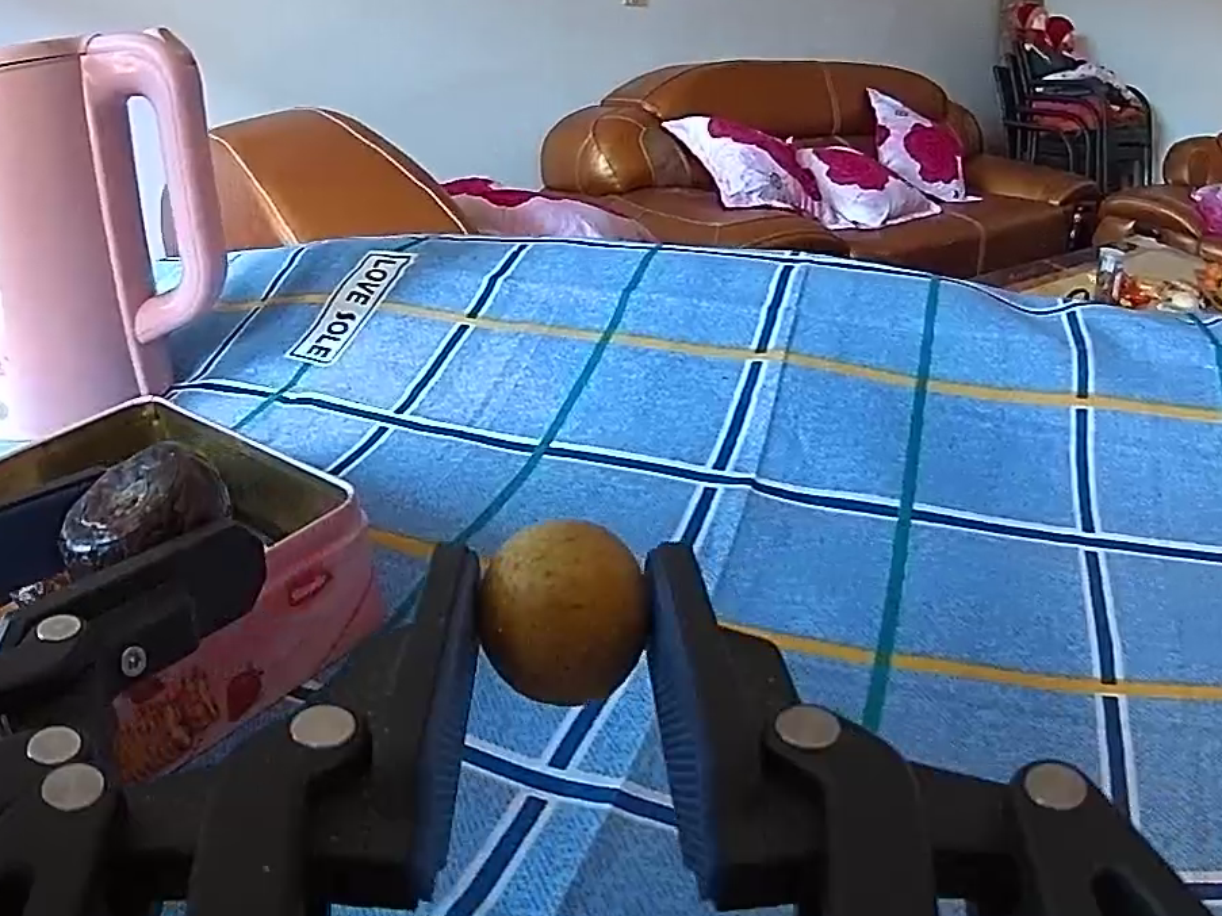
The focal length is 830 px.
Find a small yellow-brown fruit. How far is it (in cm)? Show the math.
Position in the image: (562, 602)
Opposite edges: (562, 521), (562, 704)
Span in pixels = 704 − 521 = 183 px
Actual span ≈ 2.6 cm
Distance from the camera = focal length × actual span / span in pixels = 830 × 2.6 / 183 = 11.8 cm
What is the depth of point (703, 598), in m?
0.103
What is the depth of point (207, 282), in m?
0.413
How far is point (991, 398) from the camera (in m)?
0.336
